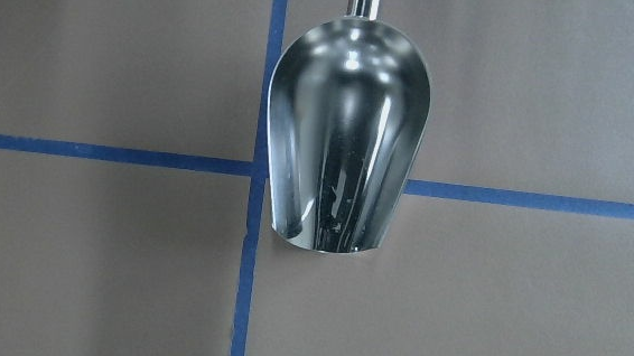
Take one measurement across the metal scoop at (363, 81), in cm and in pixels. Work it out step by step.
Physical size ≈ 9.4 cm
Edges: (271, 81), (428, 81)
Size in pixels = 428 − 271 = 157 px
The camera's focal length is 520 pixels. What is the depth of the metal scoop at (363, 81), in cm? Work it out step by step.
Depth = focal length × physical size ÷ size in pixels = 520 × 9.4 ÷ 157 = 31.1 cm
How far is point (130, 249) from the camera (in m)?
0.355
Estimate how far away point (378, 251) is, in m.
0.349
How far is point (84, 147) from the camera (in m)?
0.358
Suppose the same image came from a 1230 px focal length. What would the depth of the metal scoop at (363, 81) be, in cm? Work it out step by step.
Depth = focal length × physical size ÷ size in pixels = 1230 × 9.4 ÷ 157 = 73.6 cm
